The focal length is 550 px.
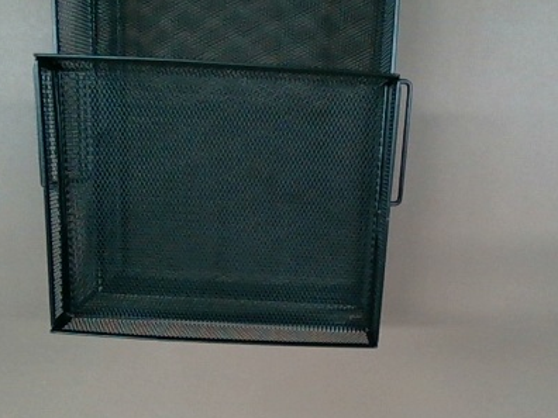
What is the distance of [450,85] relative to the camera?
0.515m

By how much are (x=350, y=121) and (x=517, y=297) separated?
0.250m

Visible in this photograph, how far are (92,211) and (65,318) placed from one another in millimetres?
96

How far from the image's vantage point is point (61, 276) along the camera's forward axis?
418 millimetres

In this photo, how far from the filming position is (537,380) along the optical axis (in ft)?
1.820

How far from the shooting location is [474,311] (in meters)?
0.547

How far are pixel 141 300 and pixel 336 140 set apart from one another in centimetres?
22.9

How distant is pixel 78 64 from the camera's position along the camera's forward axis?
392 mm

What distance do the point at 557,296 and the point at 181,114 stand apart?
41.8 centimetres

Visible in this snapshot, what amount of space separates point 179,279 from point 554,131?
0.395 m

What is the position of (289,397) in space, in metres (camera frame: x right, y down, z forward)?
(0.011, 0.203, 0.572)

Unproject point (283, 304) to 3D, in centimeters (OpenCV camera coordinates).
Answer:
(0.5, 8.3, 46.8)

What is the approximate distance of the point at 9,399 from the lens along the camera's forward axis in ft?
1.931

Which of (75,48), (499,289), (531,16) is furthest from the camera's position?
(499,289)

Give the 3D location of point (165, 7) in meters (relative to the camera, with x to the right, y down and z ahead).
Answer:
(-0.103, -0.183, 0.517)

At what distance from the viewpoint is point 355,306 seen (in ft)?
1.496

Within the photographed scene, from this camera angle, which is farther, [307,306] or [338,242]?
[338,242]

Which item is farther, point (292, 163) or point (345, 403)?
point (345, 403)

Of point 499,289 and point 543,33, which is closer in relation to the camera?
point 543,33

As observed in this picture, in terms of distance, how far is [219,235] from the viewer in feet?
1.771

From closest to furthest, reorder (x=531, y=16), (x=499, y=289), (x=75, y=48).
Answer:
(x=75, y=48), (x=531, y=16), (x=499, y=289)

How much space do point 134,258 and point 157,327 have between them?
15.2 cm

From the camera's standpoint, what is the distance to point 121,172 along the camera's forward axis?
0.530 m
